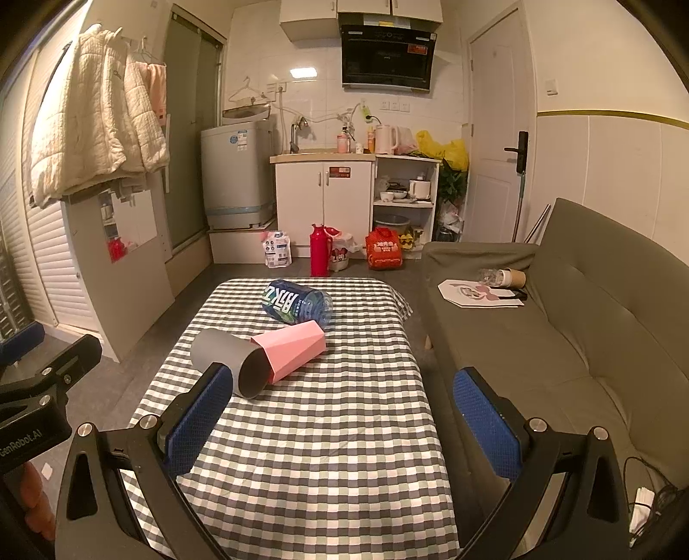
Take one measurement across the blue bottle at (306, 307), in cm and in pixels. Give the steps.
Actual span ≈ 12.4 cm
Edge pixels: (263, 295), (331, 315)
Apparent span = √((331 - 263)² + (315 - 295)²) = 71 px
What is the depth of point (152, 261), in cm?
123.3
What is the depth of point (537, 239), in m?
1.092
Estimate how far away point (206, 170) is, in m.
1.642
